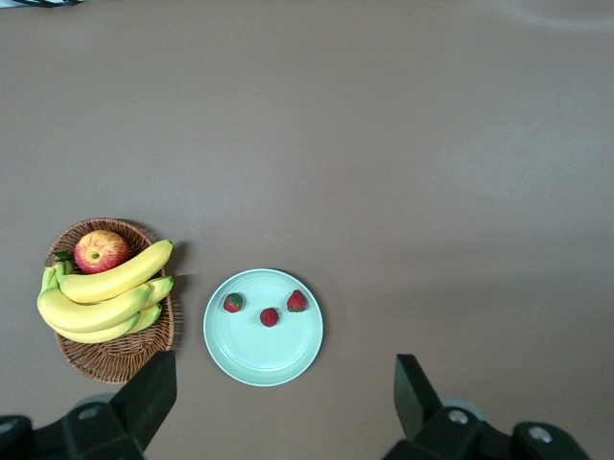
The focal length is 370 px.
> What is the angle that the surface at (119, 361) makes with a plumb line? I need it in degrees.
66 degrees
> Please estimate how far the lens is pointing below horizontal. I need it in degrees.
87 degrees
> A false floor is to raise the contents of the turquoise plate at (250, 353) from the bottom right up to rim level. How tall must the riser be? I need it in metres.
0.014m
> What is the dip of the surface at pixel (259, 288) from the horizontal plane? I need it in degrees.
3 degrees
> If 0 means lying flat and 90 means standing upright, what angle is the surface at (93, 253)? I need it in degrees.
12 degrees
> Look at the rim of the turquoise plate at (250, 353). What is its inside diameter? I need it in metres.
0.188m
